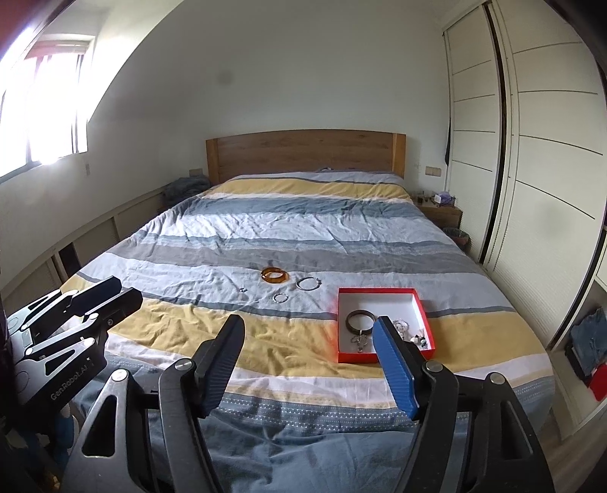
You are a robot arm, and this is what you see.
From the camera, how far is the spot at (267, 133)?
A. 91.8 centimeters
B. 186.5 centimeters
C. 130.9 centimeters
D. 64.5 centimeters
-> B. 186.5 centimeters
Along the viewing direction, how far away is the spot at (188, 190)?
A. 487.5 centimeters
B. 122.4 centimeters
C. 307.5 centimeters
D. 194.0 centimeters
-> D. 194.0 centimeters
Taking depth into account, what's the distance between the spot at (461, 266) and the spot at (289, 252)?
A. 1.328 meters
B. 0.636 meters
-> B. 0.636 meters
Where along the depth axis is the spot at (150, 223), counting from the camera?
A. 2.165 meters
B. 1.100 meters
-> B. 1.100 meters
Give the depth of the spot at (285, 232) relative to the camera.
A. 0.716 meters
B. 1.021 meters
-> B. 1.021 meters
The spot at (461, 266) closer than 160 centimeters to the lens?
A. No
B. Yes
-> B. Yes
